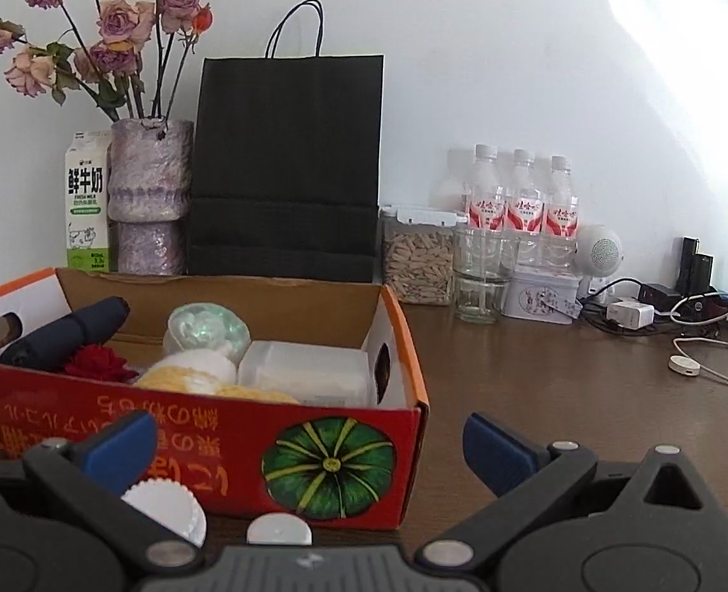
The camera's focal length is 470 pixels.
Looking at the desk located at (565, 385) and the box located at (197, 435), the camera sits closer to the box.
The actual distance between the desk located at (565, 385) and pixel (655, 387) is close to 0.109 m.
The depth at pixel (375, 7) is 0.637 m.
Of pixel (618, 352) and pixel (655, 387), the shallower in depth is pixel (655, 387).
For pixel (291, 73) versus pixel (338, 355), closer to the camera is pixel (338, 355).
